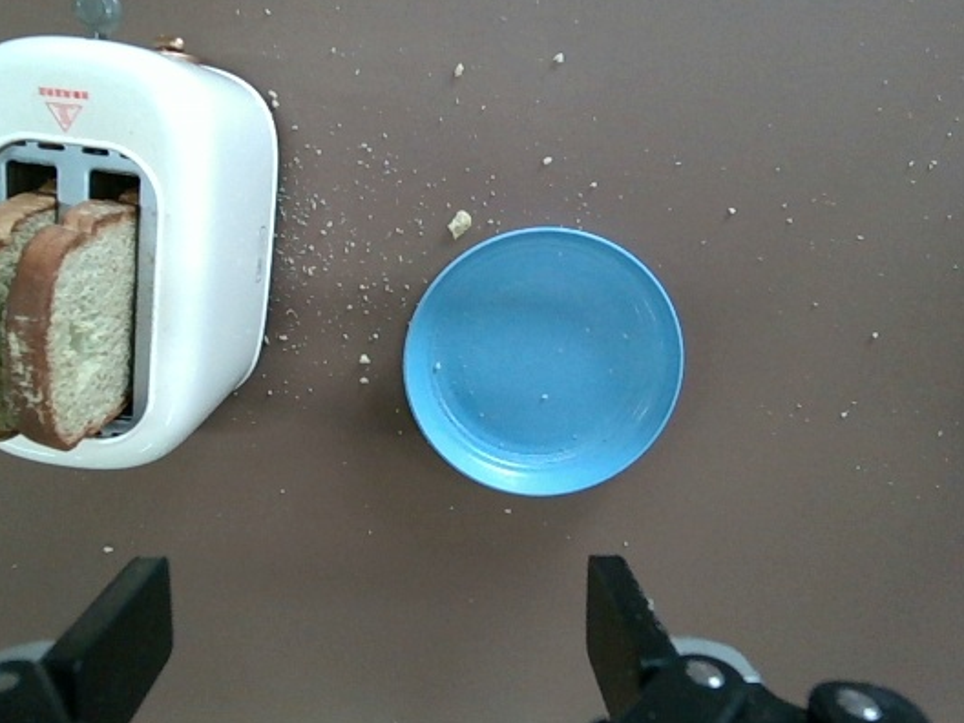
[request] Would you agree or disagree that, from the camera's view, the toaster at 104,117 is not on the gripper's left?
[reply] disagree
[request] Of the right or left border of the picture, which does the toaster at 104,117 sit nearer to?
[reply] left
